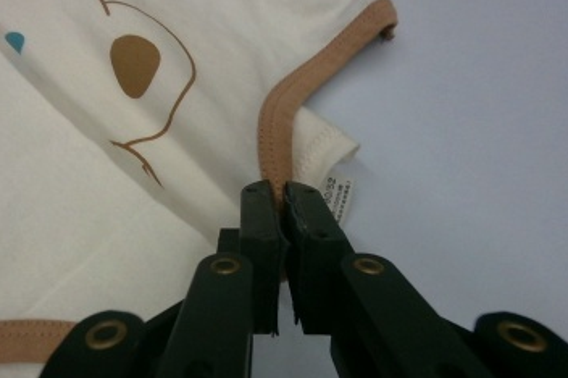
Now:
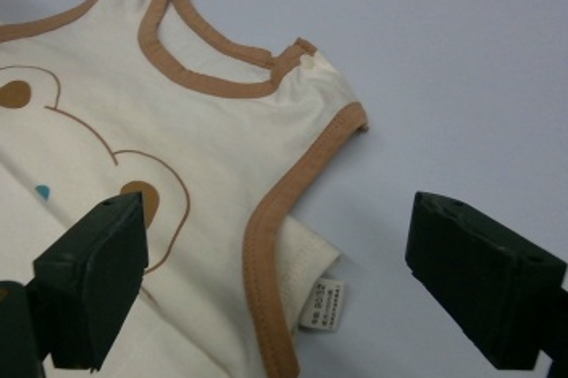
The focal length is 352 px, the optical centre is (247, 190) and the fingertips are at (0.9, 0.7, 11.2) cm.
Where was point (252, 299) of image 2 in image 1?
[270, 180]
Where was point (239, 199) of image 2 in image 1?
[252, 79]
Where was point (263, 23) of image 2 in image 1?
out of view
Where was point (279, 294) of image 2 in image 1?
[293, 180]
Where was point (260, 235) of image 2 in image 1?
[277, 118]
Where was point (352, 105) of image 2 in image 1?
[383, 1]
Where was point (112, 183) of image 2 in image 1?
[102, 35]
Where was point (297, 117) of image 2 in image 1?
[320, 8]
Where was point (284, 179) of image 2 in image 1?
[301, 69]
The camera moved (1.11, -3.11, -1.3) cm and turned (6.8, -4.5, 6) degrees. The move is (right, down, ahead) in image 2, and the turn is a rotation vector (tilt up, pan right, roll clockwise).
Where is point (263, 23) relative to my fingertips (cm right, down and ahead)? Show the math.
Same point in image 1: out of view, so can't triangulate
Estimated depth ≈ 23.2 cm
Right of the camera = (x - centre x) * depth / focal length = (263 - 247) * 23.2 / 352 = 1.1 cm
Down from the camera = (y - centre y) * depth / focal length = (23 - 190) * 23.2 / 352 = -11.0 cm
Offset = (right, down, depth) - fingertips = (1.1, -11.0, 23.2) - (0.9, 0.7, 11.2) = (0.2, -11.7, 12.0) cm
Is that point where the fingertips would close? no
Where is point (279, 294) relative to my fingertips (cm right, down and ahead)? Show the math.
Same point in image 1: (293, 180)
Lens distortion: small
Without the rotation = (293, 180) rotated by (-6.8, 4.5, -6) degrees = (323, 216)
Disparity in y = 216 - 294 = -78 px
Pixels from centre = 216 - 190 = 26 px
Depth = (focal length * move down - pixels from centre * move ahead) / disparity = (352 * (-3.11) - 26 * (-1.3)) / (-78) = (-1094.72 - (-33.8)) / (-78) = -1060.92 / (-78) = 13.6 cm
Right of the camera = (x - centre x) * depth / focal length = (279 - 247) * 13.6 / 352 = 1.2 cm
Down from the camera = (y - centre y) * depth / focal length = (294 - 190) * 13.6 / 352 = 4.0 cm
Offset = (right, down, depth) - fingertips = (1.2, 4.0, 13.6) - (0.9, 0.7, 11.2) = (0.3, 3.3, 2.4) cm
Is that point where the fingertips would close? no
